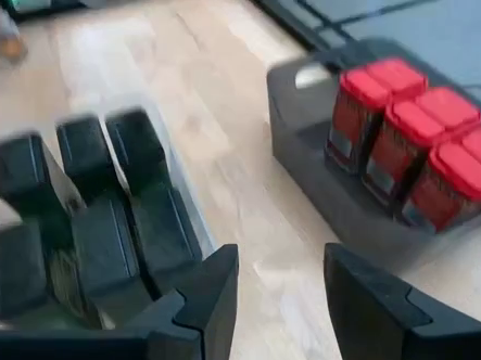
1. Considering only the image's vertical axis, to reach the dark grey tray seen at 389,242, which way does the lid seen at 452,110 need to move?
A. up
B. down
B
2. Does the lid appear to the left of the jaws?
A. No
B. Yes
A
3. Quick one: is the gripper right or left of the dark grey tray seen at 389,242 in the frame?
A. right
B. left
B
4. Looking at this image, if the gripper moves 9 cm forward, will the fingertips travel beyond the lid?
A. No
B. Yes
A
